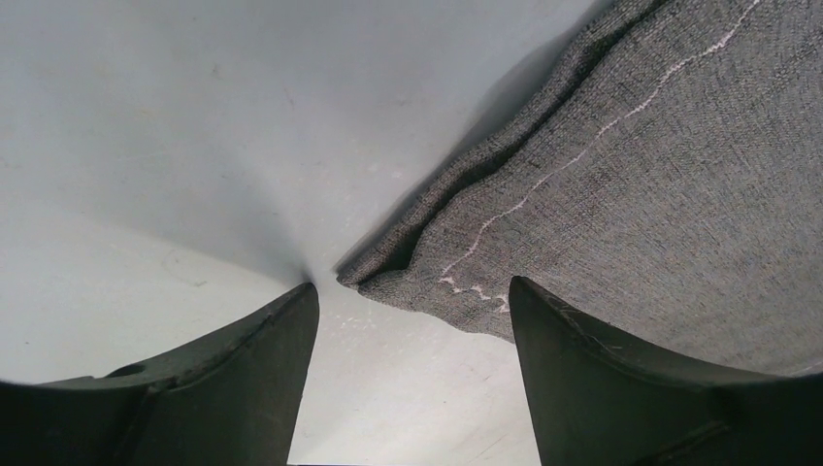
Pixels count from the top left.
* **fingertips → the cloth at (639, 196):** 9.0 cm
